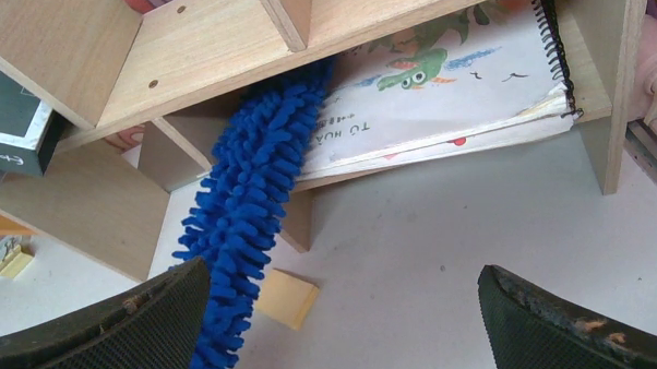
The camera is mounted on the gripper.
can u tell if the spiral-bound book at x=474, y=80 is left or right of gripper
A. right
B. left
A
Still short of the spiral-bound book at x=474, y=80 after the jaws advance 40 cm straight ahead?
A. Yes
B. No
B
